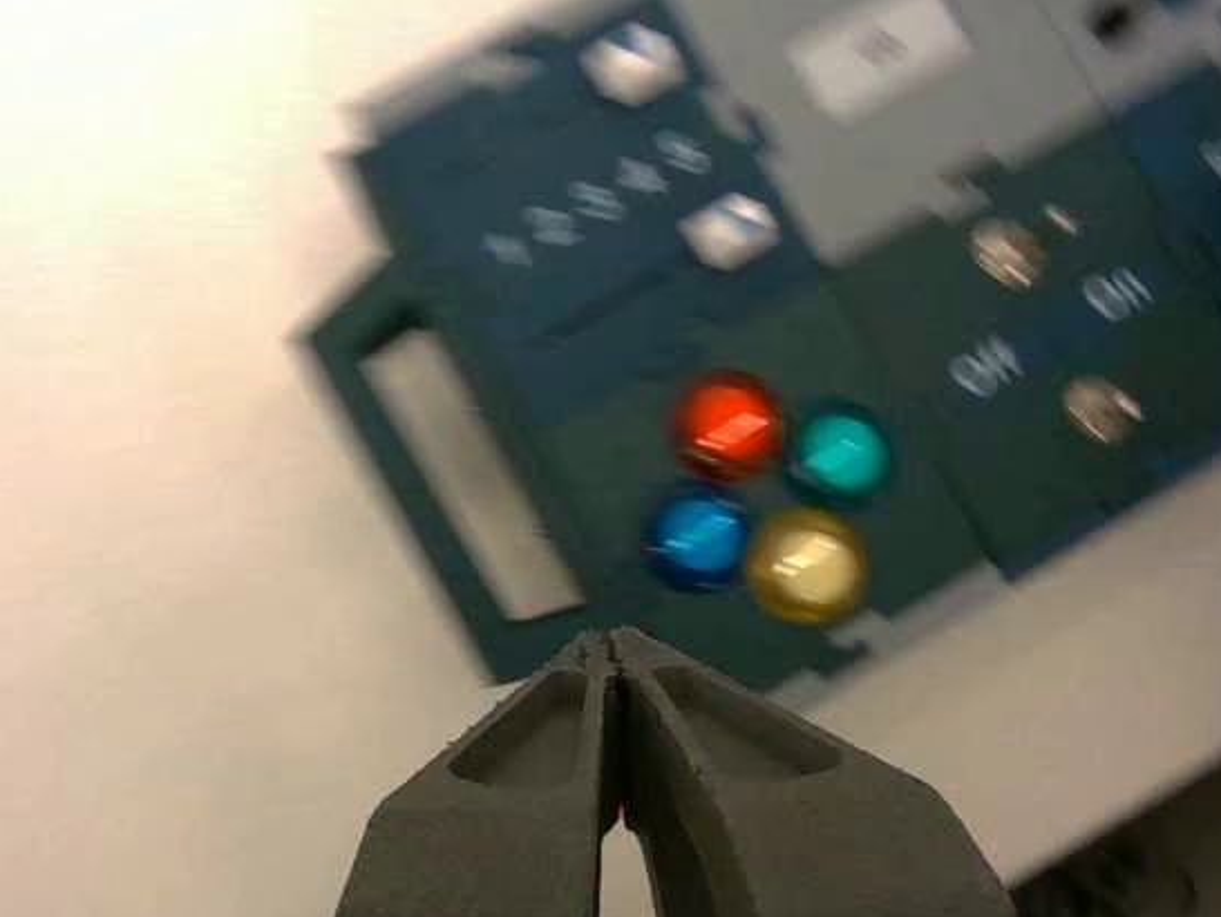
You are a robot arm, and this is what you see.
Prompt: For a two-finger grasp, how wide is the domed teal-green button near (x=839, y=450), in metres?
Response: 0.027

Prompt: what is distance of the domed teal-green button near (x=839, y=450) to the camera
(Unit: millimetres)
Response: 274

